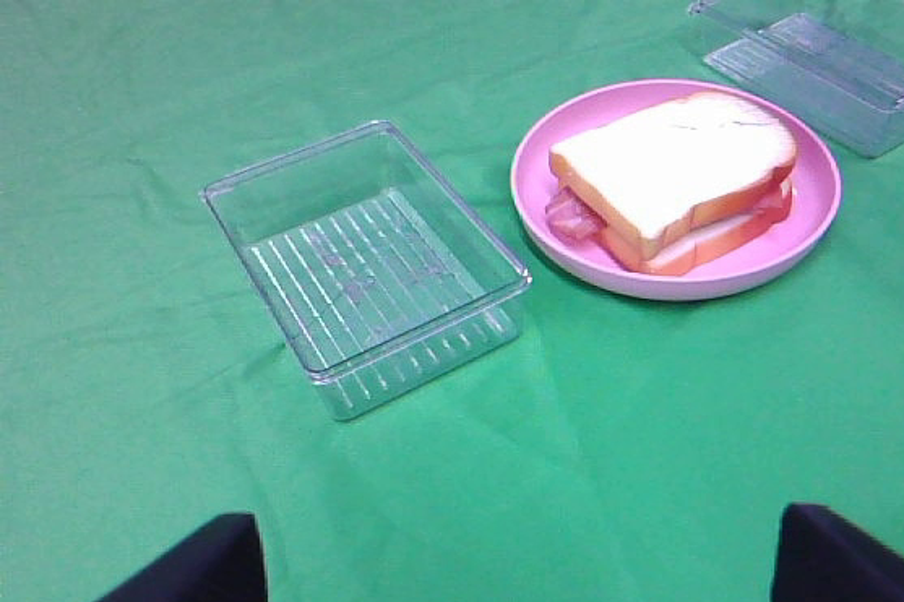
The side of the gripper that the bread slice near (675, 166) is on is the right.
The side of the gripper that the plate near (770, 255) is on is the right.
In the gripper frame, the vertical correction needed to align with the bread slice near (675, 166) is 0.5 cm up.
